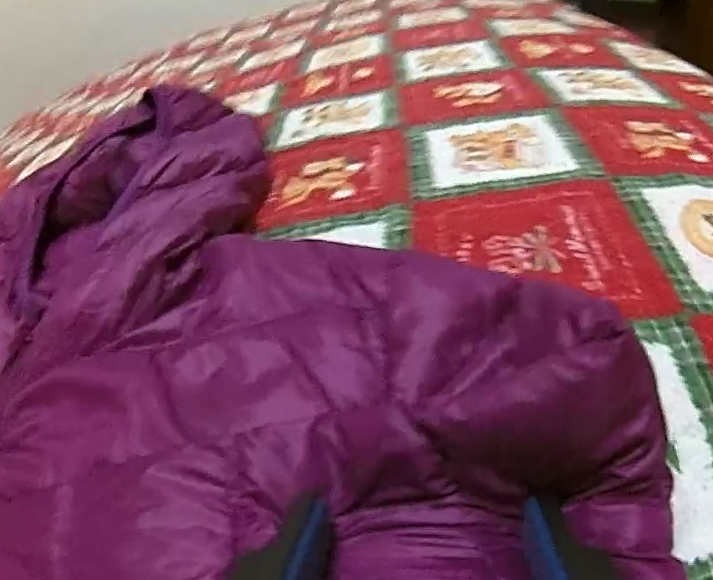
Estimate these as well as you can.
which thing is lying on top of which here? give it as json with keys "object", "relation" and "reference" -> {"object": "purple puffer jacket", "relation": "on", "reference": "checked bedspread"}
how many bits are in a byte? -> eight bits
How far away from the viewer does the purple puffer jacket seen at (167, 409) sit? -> around 14.7 cm
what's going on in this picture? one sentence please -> a shiny purple hooded puffer jacket is lying on a red, white and green checked cover, with the dark and blue tips of a gripper at the bottom edge.
